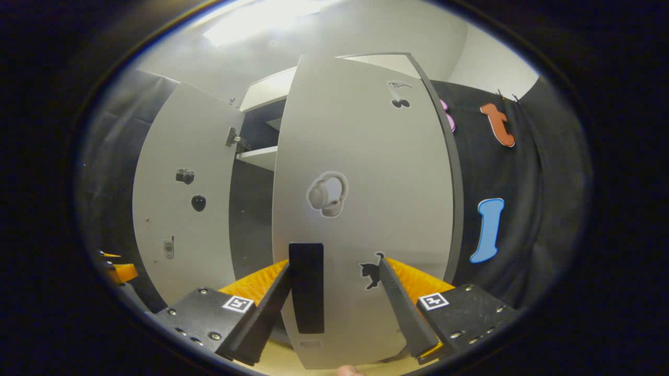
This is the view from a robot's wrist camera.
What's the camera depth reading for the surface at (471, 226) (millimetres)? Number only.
460
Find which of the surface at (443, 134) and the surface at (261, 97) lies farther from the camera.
surface at (261, 97)
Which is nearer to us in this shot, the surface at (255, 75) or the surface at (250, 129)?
surface at (250, 129)
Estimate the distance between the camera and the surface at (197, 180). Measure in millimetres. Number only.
276
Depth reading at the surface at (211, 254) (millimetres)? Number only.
286
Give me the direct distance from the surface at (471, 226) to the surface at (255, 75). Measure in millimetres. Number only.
1910
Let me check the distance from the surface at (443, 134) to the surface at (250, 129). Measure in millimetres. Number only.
501
